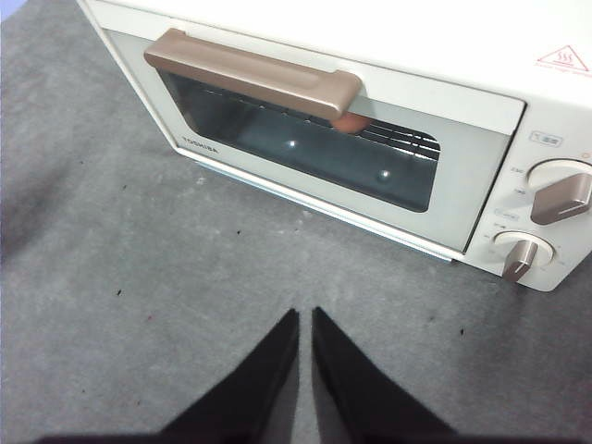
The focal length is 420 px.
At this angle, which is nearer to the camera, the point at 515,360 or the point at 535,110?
the point at 535,110

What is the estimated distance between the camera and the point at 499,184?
0.781 feet

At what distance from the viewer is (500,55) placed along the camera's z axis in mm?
195

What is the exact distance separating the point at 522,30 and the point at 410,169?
0.19 m

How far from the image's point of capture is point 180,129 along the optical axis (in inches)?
15.63

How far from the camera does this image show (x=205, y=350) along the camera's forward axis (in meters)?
0.35

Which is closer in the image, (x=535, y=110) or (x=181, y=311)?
(x=535, y=110)

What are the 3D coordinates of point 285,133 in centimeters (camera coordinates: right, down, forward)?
(-1.8, -8.8, 42.2)

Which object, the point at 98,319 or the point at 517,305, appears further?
the point at 98,319

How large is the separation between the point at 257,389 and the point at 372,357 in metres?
0.27

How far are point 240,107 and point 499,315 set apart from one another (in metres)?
0.32

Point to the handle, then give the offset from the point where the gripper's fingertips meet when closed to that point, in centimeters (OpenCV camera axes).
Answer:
(254, 76), offset (-2.8, -11.0, 10.8)

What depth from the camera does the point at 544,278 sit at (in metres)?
0.29

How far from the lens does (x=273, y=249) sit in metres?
0.39

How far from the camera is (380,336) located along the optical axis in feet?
1.10

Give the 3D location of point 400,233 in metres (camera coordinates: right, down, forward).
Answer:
(0.080, 0.011, 0.343)

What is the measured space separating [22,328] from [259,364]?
0.39 meters

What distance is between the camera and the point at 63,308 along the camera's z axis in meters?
0.39
